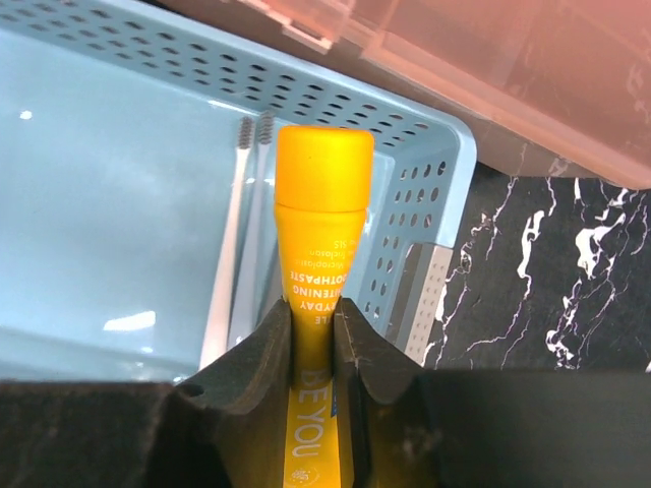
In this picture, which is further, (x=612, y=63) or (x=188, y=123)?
(x=188, y=123)

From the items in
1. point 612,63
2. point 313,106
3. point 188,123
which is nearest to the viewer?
point 612,63

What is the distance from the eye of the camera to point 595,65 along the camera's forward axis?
159mm

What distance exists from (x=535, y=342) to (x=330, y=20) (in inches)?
11.03

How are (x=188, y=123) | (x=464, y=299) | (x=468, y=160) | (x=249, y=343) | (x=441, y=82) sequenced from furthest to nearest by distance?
(x=464, y=299)
(x=188, y=123)
(x=468, y=160)
(x=441, y=82)
(x=249, y=343)

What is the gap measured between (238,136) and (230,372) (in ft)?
0.710

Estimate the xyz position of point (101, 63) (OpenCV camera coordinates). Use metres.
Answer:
(-0.134, -0.107, 0.260)

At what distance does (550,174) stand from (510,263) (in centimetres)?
8.0

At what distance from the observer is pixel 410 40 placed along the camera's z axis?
7.03 inches

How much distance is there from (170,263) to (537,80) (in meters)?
0.221

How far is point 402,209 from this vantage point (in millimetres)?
272

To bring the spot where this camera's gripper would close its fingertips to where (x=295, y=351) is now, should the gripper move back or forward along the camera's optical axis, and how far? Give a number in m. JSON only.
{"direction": "back", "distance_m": 0.020}

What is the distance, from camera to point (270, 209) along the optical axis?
285 millimetres

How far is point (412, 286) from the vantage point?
238mm

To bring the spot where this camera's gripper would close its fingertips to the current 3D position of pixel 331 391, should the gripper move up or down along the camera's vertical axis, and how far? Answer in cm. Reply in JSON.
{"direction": "down", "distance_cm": 2.6}

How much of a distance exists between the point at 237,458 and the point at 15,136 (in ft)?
0.910

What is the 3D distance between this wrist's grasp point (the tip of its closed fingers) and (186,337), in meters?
0.158

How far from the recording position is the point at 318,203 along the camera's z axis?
0.119 m

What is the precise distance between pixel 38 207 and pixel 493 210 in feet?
0.989

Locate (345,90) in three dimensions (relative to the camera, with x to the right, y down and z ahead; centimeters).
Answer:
(1.0, -7.4, 21.5)

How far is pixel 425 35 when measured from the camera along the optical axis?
6.87 inches

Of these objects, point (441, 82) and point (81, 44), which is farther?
point (81, 44)

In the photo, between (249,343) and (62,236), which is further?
(62,236)

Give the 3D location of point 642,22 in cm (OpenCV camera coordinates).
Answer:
(9.7, -6.8, 13.5)

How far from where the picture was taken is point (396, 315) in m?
0.246

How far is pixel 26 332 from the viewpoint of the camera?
26.1 cm

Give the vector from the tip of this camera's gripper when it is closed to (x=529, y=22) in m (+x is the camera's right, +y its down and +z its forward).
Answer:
(0.080, -0.095, 0.002)
